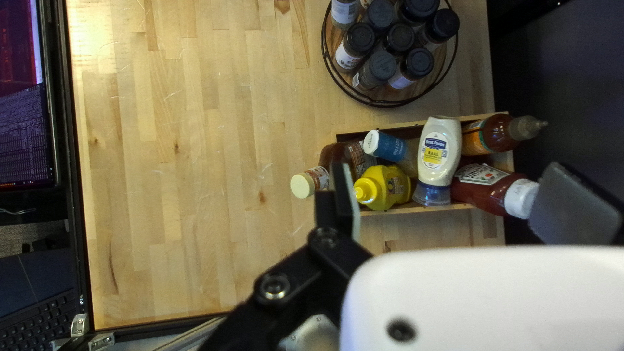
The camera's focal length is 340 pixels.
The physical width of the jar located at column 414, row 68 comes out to 1.5 inches.
